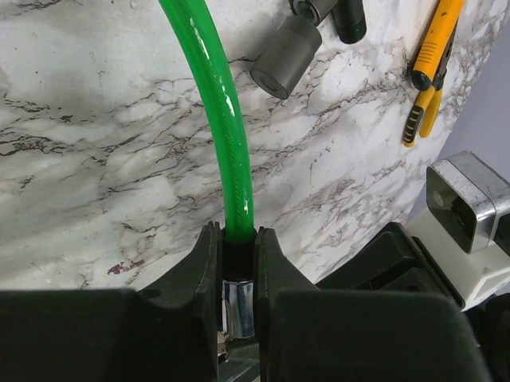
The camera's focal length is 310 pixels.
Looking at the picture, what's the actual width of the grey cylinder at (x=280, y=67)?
27 millimetres
